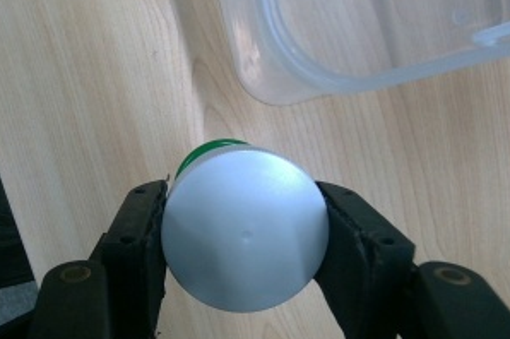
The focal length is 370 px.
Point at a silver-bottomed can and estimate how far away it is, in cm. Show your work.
Location: (242, 238)
Edges: (244, 144), (244, 312)
Size in pixels = 312 - 144 = 168 px
Actual size ≈ 4.0 cm
Distance from the camera = focal length · actual size / size in pixels = 370 · 4.0 / 168 = 8.8 cm
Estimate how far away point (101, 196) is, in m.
0.232
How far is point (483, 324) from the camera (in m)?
0.056
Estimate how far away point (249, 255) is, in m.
0.087
